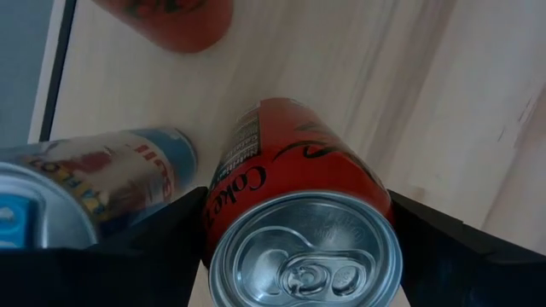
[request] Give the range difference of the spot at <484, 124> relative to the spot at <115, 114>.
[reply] 6.5 cm
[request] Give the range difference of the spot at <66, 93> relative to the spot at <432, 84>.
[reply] -6.0 cm
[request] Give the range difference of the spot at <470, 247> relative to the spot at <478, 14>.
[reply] -17.3 cm
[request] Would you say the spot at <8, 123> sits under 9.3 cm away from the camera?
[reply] no
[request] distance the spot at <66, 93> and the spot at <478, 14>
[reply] 33.1 cm
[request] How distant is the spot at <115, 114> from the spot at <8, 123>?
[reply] 10.1 cm
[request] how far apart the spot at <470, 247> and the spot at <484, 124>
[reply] 24.6 cm
